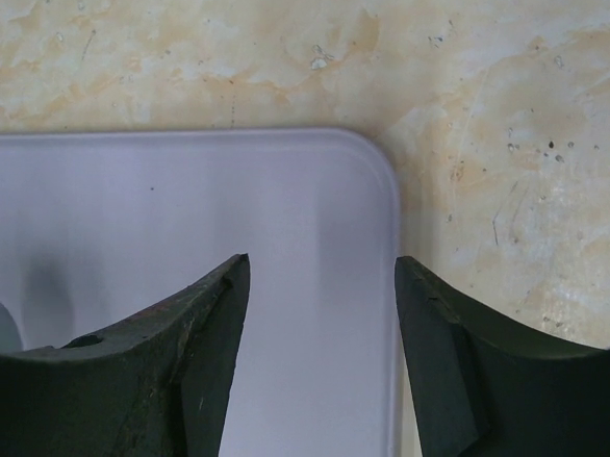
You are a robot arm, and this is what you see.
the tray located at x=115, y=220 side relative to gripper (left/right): left
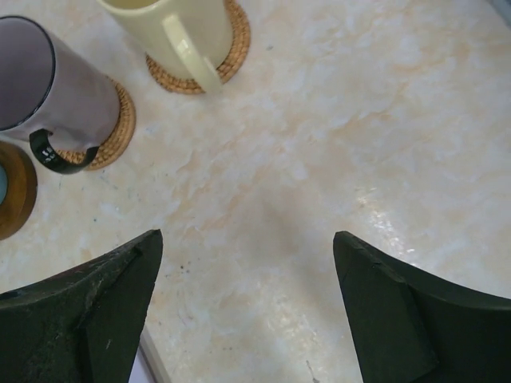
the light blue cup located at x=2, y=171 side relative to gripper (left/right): left
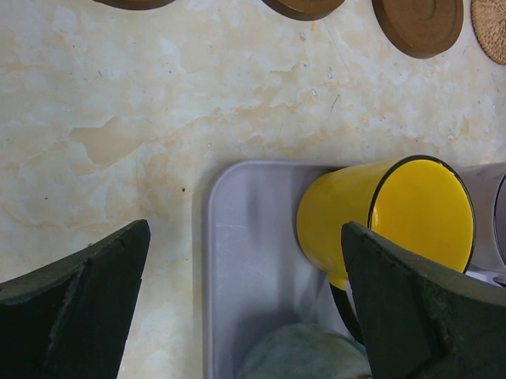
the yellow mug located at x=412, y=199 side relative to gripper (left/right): right
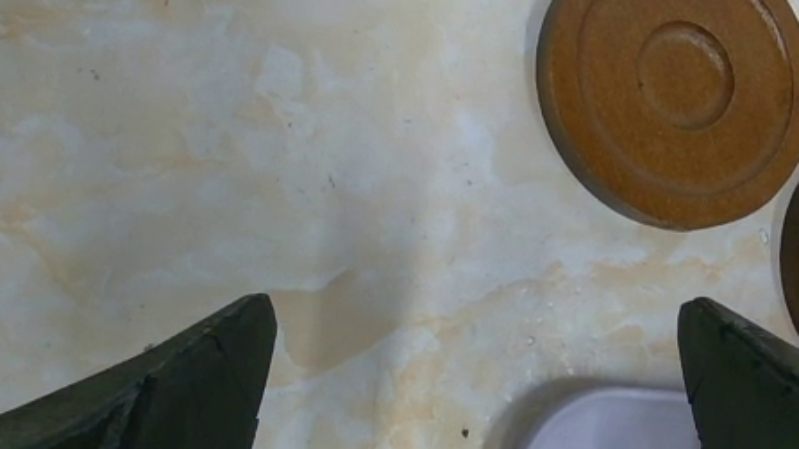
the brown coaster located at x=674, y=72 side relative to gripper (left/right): right
